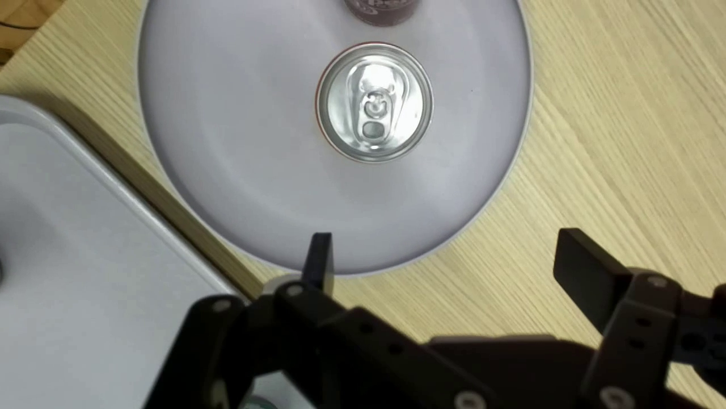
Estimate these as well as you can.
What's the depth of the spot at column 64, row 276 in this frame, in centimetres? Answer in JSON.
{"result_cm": 32}
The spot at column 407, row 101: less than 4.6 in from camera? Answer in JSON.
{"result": false}
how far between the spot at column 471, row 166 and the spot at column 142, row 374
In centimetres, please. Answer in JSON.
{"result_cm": 31}
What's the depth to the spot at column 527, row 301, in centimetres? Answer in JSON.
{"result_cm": 34}
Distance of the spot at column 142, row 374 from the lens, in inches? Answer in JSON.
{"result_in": 13}
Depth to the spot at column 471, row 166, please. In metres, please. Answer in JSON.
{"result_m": 0.30}
